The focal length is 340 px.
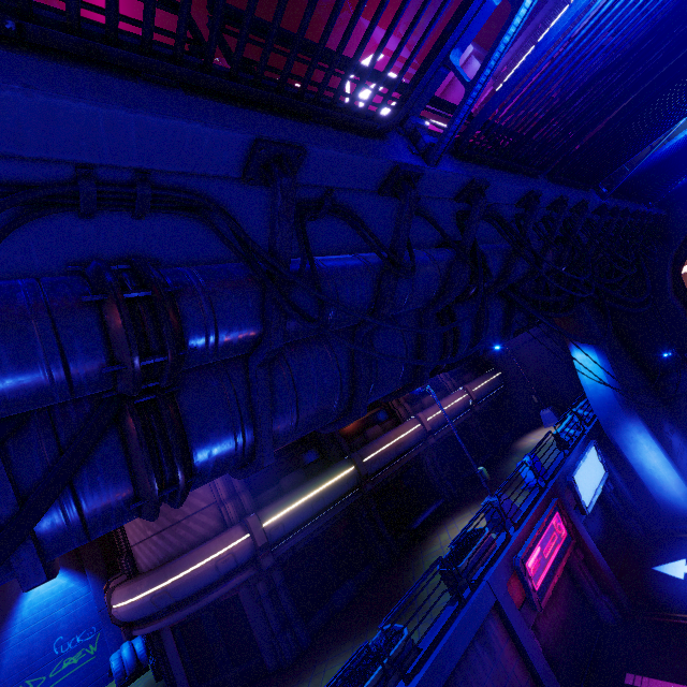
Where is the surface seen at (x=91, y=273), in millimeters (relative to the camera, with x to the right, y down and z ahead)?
(-1745, -487, 2381)

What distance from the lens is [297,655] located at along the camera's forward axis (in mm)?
11555

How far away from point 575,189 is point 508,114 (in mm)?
4639

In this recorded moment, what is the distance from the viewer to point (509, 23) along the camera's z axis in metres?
2.80

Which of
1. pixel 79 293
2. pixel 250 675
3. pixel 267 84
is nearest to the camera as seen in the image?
pixel 79 293

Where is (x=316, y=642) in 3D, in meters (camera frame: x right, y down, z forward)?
(-0.94, 10.23, 11.76)

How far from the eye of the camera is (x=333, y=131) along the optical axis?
9.36 feet

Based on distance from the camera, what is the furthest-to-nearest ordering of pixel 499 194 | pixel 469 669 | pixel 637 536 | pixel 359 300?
pixel 637 536 → pixel 469 669 → pixel 499 194 → pixel 359 300

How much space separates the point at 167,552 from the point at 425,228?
44.2ft

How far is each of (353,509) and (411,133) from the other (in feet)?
48.8

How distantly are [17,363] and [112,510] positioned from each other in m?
1.63

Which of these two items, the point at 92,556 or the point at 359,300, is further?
the point at 92,556

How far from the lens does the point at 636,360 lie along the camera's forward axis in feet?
66.3

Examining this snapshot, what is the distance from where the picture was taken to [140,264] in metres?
2.53

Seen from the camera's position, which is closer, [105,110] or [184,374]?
[105,110]

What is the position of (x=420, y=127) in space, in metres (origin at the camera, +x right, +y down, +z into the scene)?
(0.81, -2.28, 3.62)

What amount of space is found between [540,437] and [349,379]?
20698 mm

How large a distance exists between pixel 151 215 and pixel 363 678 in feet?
30.9

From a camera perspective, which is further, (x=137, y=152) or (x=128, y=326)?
(x=128, y=326)

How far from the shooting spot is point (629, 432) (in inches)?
615

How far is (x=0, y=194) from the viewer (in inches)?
76.4

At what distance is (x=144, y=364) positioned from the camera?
245 centimetres

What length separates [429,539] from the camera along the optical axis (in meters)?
15.0
